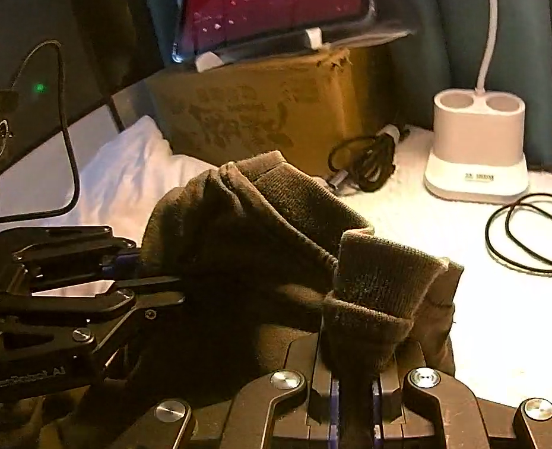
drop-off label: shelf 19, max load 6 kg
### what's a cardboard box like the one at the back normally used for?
it's used for storing or shipping things.

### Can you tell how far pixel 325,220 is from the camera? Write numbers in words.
One hundred thirty-one millimetres.

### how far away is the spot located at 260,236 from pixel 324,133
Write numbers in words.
Two hundred forty-one millimetres.

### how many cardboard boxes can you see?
there's one cardboard box.

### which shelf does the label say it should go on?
shelf 19

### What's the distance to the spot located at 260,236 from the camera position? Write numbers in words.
One hundred thirty-six millimetres.

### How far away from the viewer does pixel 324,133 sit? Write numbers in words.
Three hundred fifty-one millimetres.

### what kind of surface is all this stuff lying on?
a white bed or cloth-covered surface

